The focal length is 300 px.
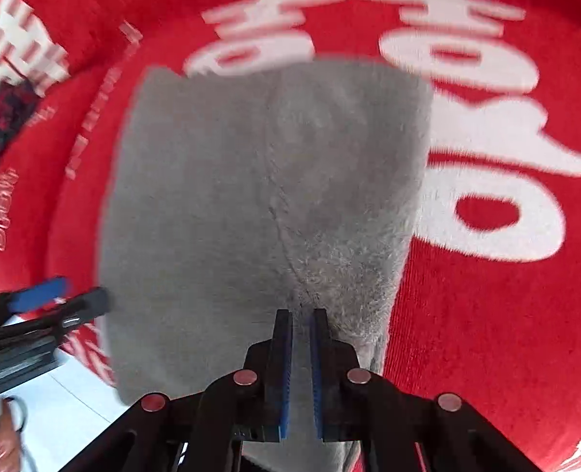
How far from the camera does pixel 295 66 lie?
182mm

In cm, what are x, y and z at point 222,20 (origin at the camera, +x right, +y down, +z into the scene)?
(-8.6, -26.7, 29.4)

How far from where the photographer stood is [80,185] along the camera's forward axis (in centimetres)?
31.2

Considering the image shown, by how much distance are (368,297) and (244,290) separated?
63 mm

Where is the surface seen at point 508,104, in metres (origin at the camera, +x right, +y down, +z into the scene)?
(0.170, -0.105, 0.173)

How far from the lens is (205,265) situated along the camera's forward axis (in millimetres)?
161

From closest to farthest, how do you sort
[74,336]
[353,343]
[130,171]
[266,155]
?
[353,343]
[266,155]
[130,171]
[74,336]

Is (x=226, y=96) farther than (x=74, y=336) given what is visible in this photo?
No

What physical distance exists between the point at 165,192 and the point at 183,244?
0.04 m

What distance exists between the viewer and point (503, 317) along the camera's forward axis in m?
0.15

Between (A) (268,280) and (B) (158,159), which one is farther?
(B) (158,159)

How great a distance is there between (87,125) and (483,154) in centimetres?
49.1

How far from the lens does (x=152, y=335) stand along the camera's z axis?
170mm

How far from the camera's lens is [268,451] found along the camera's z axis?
0.14m

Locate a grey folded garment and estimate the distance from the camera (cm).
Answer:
[258,204], 15.6 cm

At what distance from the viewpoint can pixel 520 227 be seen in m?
0.15

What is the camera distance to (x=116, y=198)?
0.20 m

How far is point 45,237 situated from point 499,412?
57.4 centimetres

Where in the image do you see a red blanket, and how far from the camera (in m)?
(499, 311), 0.152 m

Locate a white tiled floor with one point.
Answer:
(64, 398)
